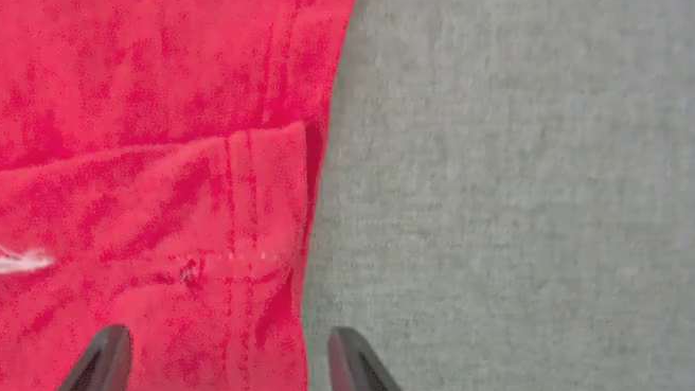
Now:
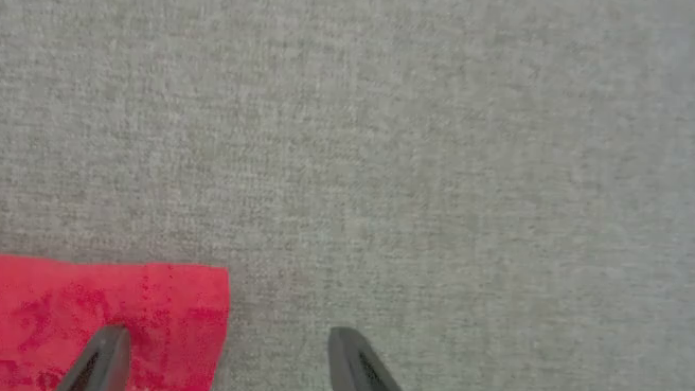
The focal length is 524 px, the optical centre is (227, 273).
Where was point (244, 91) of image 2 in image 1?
out of view
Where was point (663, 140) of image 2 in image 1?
out of view
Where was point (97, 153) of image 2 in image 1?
out of view
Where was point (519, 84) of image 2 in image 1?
out of view
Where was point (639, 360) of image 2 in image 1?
out of view
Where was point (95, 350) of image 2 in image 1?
on the gripper
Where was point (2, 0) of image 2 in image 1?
out of view
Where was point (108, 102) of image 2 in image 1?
out of view
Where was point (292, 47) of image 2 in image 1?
out of view
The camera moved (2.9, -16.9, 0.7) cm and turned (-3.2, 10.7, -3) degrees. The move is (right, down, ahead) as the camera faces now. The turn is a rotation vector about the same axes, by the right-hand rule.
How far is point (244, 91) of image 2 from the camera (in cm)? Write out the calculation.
Match in image 1: out of view, so can't triangulate
Depth by eye ~ 12.3 cm
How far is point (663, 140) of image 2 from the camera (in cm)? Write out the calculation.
Match in image 1: out of view, so can't triangulate
Depth by eye ~ 13.8 cm
